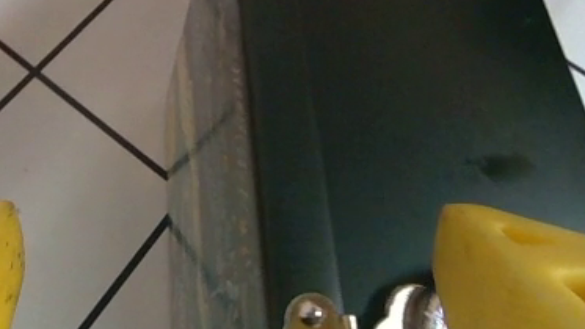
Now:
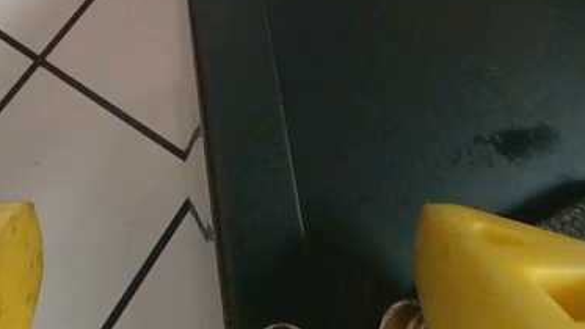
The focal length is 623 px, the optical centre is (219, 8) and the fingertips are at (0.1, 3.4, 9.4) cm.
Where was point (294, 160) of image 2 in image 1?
[324, 163]
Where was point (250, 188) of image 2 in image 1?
[287, 183]
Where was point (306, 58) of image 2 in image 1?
[333, 83]
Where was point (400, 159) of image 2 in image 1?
[406, 171]
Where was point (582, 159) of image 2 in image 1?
[550, 186]
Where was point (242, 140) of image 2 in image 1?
[283, 144]
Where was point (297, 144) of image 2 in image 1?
[326, 151]
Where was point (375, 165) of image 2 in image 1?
[387, 174]
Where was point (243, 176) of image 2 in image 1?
[281, 173]
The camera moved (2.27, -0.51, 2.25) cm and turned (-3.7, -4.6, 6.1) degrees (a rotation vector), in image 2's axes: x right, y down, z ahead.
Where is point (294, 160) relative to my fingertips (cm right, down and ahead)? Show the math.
Match in image 1: (324, 163)
Lens distortion: small
Without the rotation = (324, 163) rotated by (3.7, 4.6, -6.1) degrees = (388, 109)
Disparity in x = 388 − 294 = 94 px
Pixels from centre = 388 − 219 = 169 px
Depth = (focal length × move right − pixels from centre × move ahead) ÷ disparity = (623 × 2.27 − 169 × 2.25) ÷ 94 = (1414.21 − 380.25) ÷ 94 = 1033.96 ÷ 94 = 11.0 cm
Right of the camera = (x − centre x) × depth ÷ focal length = (294 − 219) × 11.0 ÷ 623 = 1.3 cm
Down from the camera = (y − centre y) × depth ÷ focal length = (160 − 8) × 11.0 ÷ 623 = 2.7 cm
From the fingertips = (right, down, depth) − fingertips = (1.3, 2.7, 11.0) − (0.1, 3.4, 9.4) = (1.2, -0.7, 1.6) cm
Would closing now pinch that exact spot? no
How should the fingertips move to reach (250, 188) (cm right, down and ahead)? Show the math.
Match in image 1: (287, 183)
Lens distortion: small
Without the rotation = (287, 183) rotated by (3.7, 4.6, -6.1) degrees = (353, 132)
Disparity in x = 353 − 250 = 103 px
Pixels from centre = 353 − 219 = 134 px
Depth = (focal length × move right − pixels from centre × move ahead) ÷ disparity = (623 × 2.27 − 134 × 2.25) ÷ 103 = (1414.21 − 301.5) ÷ 103 = 1112.71 ÷ 103 = 10.8 cm
Right of the camera = (x − centre x) × depth ÷ focal length = (250 − 219) × 10.8 ÷ 623 = 0.5 cm
Down from the camera = (y − centre y) × depth ÷ focal length = (188 − 8) × 10.8 ÷ 623 = 3.1 cm
From the fingertips = (right, down, depth) − fingertips = (0.5, 3.1, 10.8) − (0.1, 3.4, 9.4) = (0.4, -0.3, 1.4) cm
Would closing now pinch that exact spot? maybe
